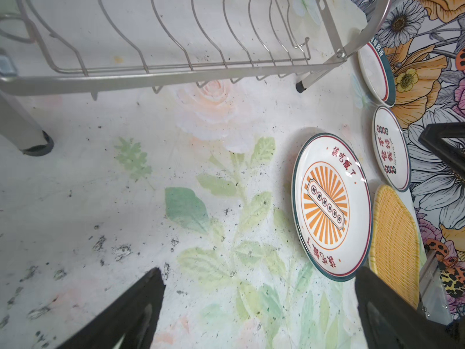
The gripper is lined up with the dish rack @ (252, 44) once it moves 1.2 centimetres to the left and 11.0 centimetres up.
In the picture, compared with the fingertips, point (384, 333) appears lower.
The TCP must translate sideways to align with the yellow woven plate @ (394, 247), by 26.4 centimetres to the right.
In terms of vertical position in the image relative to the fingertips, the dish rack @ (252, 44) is further up.
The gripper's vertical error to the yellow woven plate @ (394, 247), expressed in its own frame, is 21.9 centimetres down.
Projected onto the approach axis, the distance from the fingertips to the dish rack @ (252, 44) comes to 25.7 centimetres.
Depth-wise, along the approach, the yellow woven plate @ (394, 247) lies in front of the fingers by 21.8 centimetres.
